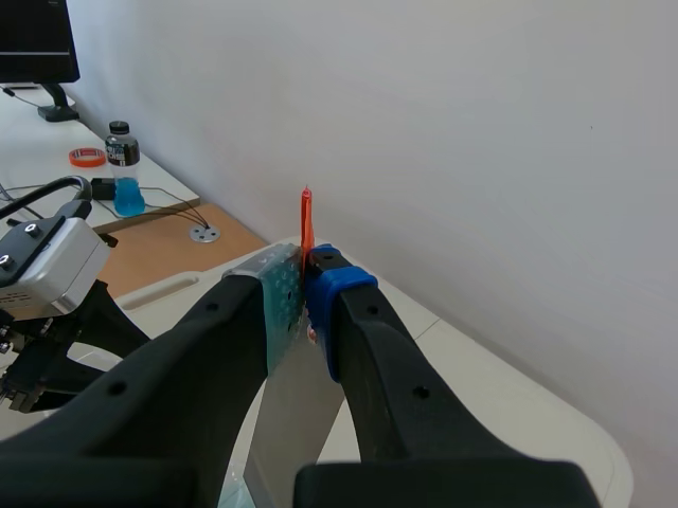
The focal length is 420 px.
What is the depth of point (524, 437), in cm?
46.4
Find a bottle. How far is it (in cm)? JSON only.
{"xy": [123, 153], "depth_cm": 92.8}
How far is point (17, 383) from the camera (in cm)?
24.9
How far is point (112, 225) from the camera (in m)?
0.987
